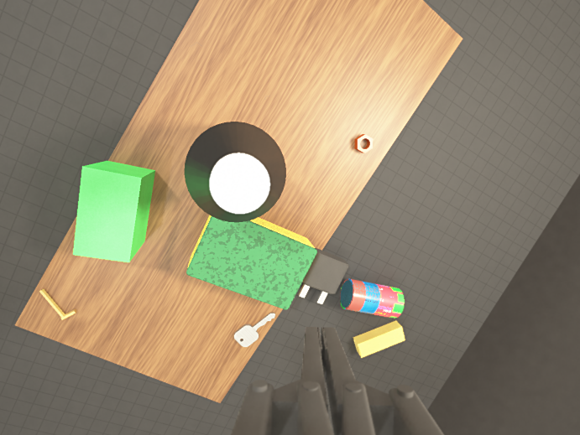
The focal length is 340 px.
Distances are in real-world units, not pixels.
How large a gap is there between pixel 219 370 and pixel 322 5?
0.384m

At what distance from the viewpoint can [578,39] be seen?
1.182 ft

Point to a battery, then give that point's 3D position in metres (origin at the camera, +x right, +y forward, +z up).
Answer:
[371, 298], at (0.085, 0.351, -0.086)

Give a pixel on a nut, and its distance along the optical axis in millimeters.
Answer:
(367, 147), 338 millimeters

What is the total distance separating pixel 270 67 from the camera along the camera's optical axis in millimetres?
307

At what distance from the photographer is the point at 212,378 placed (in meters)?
0.373

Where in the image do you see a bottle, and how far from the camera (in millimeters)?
(235, 172), 168 millimeters

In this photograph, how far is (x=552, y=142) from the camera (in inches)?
15.14

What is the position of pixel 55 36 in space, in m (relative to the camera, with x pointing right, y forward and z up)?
(-0.190, 0.273, 0.147)

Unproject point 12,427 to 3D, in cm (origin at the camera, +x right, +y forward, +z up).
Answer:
(-28.5, 34.5, -21.6)

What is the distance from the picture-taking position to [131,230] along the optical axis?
26.5 centimetres

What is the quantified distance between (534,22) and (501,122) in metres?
0.103

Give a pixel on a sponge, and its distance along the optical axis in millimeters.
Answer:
[253, 259], 307 millimeters

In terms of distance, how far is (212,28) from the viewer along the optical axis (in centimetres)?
29.1

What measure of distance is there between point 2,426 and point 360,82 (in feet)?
1.638

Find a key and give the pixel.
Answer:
(251,331)

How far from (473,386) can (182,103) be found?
66.7 centimetres

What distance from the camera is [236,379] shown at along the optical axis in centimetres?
38.1

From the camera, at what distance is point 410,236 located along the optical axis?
1.243 feet

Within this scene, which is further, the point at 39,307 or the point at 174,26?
the point at 39,307

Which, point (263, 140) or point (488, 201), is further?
point (488, 201)

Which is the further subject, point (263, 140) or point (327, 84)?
point (327, 84)

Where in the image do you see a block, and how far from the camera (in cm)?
(112, 210), 25.9 cm
